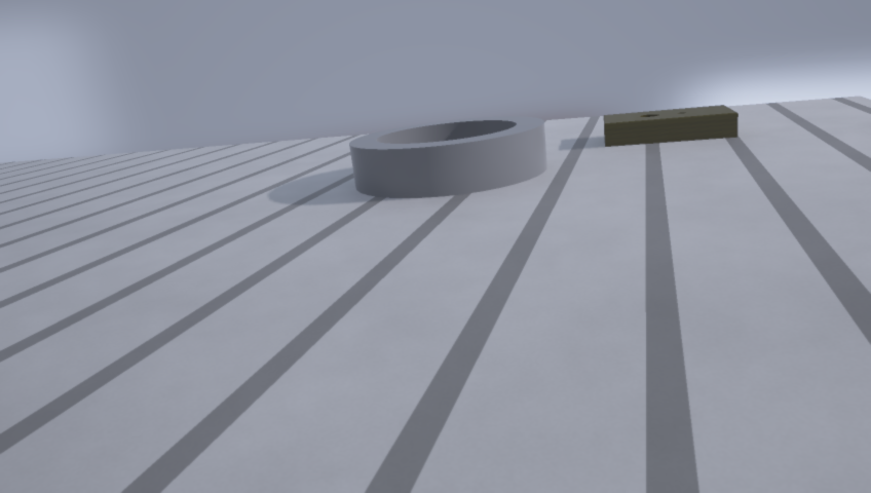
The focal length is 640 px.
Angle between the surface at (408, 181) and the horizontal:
90°
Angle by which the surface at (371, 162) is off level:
90°
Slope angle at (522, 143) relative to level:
90°
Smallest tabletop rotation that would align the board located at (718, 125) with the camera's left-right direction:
14°
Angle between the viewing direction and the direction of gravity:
73°
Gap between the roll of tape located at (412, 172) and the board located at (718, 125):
46 millimeters
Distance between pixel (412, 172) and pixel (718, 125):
184 millimeters
